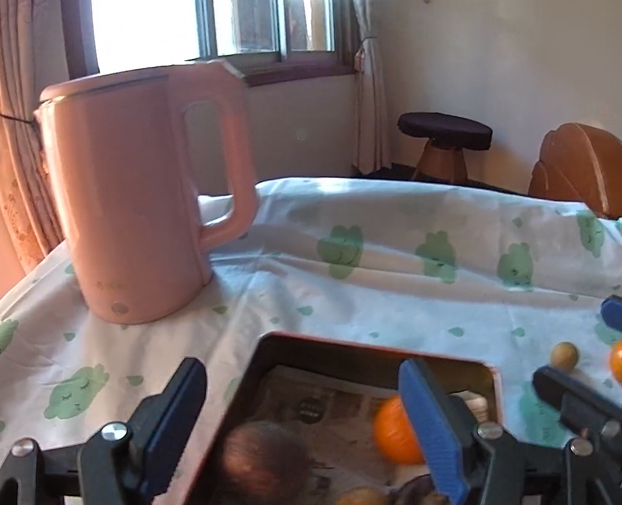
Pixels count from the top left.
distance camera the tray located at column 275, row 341 8.1 in
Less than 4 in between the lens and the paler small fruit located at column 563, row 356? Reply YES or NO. NO
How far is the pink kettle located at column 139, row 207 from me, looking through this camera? 9.6 in
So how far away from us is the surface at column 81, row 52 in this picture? 26.4 in
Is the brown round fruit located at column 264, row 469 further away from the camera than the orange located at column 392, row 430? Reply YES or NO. NO
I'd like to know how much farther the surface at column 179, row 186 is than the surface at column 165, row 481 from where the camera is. 7.7 in
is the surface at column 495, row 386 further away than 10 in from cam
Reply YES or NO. NO
